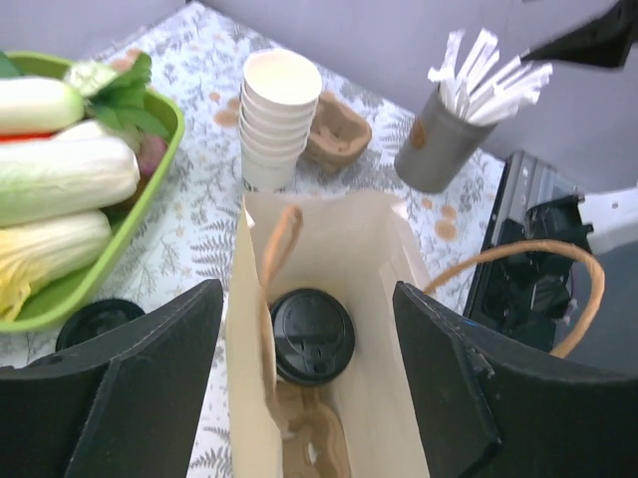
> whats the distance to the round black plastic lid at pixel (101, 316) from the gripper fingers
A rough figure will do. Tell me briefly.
Around 0.36 m, I'd say.
